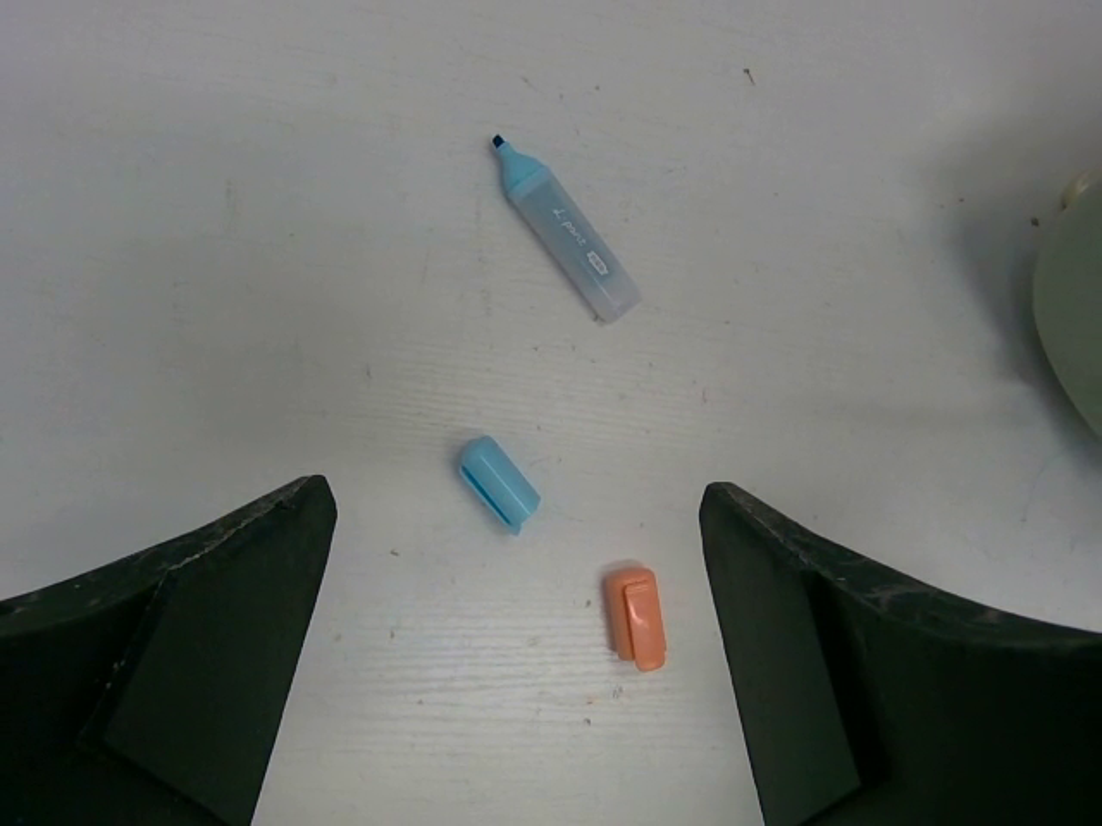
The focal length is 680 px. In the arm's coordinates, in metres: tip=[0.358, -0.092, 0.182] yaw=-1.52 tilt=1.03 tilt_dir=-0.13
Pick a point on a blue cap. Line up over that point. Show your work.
Blue cap: pixel (491, 474)
Going straight down, the gripper lands at: (424, 497)
Gap right in the image ≈ 0.027 m
Gap up in the image ≈ 0.010 m
Image right, in the arm's axes = (cos(yaw), sin(yaw)) = (cos(-1.52), sin(-1.52)) = (0.051, -0.999)
Image up, in the arm's axes = (-sin(yaw), cos(yaw)) = (0.999, 0.051)
Move = gap right × image right + gap up × image up = 0.027 × (0.051, -0.999) + 0.010 × (0.999, 0.051) = (0.011, -0.026) m
Target = tip + move = (0.358, -0.092) + (0.011, -0.026) = (0.369, -0.118) m
Distance to move = √(0.011² + (-0.026)²) = 0.028 m
Lined up before moving (within 0.02 m)? 0.028 ≥ 0.02, so no
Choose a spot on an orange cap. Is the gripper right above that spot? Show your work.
Orange cap: pixel (629, 589)
Going straight down, the gripper lands at: (424, 497)
Gap right in the image ≈ 0.094 m
Gap up in the image ≈ -0.043 m
Image right, in the arm's axes = (cos(yaw), sin(yaw)) = (cos(-1.52), sin(-1.52)) = (0.051, -0.999)
Image up, in the arm's axes = (-sin(yaw), cos(yaw)) = (0.999, 0.051)
Move = gap right × image right + gap up × image up = 0.094 × (0.051, -0.999) + (-0.043) × (0.999, 0.051) = (-0.038, -0.096) m
Target = tip + move = (0.358, -0.092) + (-0.038, -0.096) = (0.320, -0.188) m
Distance to move = √((-0.038)² + (-0.096)²) = 0.103 m
Lined up (within 0.02 m)? 0.103 ≥ 0.02, so no
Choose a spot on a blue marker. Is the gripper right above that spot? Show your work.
Blue marker: pixel (534, 190)
Going straight down, the gripper lands at: (424, 497)
Gap right in the image ≈ 0.045 m
Gap up in the image ≈ 0.143 m
Image right, in the arm's axes = (cos(yaw), sin(yaw)) = (cos(-1.52), sin(-1.52)) = (0.051, -0.999)
Image up, in the arm's axes = (-sin(yaw), cos(yaw)) = (0.999, 0.051)
Move = gap right × image right + gap up × image up = 0.045 × (0.051, -0.999) + 0.143 × (0.999, 0.051) = (0.145, -0.038) m
Target = tip + move = (0.358, -0.092) + (0.145, -0.038) = (0.503, -0.130) m
Distance to move = √(0.145² + (-0.038)²) = 0.150 m
Lined up (within 0.02 m)? 0.150 ≥ 0.02, so no
